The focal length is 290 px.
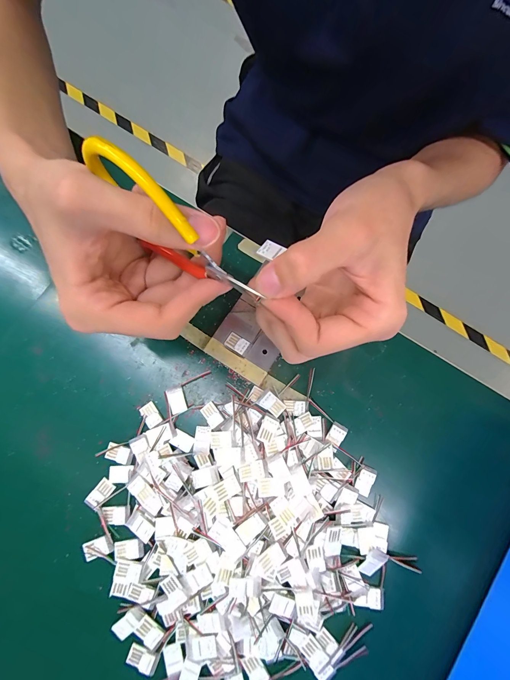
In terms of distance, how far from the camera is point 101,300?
150 millimetres

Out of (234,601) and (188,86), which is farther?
(188,86)

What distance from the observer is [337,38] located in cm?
25.0

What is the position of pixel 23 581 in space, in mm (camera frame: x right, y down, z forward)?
(-160, 166, 202)

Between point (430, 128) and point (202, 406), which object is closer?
point (202, 406)

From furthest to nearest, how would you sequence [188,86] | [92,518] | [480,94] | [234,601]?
[188,86], [480,94], [92,518], [234,601]

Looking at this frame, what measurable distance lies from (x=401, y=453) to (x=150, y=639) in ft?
0.694

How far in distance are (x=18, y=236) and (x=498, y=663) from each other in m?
0.436

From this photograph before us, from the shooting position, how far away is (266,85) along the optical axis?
360 millimetres

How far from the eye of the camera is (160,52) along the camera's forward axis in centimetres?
116.3

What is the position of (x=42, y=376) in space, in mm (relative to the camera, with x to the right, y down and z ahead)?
(-162, 28, 225)

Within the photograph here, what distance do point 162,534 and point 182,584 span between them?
32 mm

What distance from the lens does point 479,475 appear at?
22.6cm

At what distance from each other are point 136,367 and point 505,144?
1.269 feet

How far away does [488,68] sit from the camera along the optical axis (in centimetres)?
22.4

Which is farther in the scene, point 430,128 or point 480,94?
point 430,128

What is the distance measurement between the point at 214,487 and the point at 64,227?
0.174 meters

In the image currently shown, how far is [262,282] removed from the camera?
0.147 metres

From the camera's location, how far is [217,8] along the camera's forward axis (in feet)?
4.052

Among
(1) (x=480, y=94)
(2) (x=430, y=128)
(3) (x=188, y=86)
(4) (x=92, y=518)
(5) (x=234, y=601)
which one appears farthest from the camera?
(3) (x=188, y=86)

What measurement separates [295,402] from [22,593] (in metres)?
0.229

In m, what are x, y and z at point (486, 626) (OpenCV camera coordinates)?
(0.145, 0.179, 0.184)

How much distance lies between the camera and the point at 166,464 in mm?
210
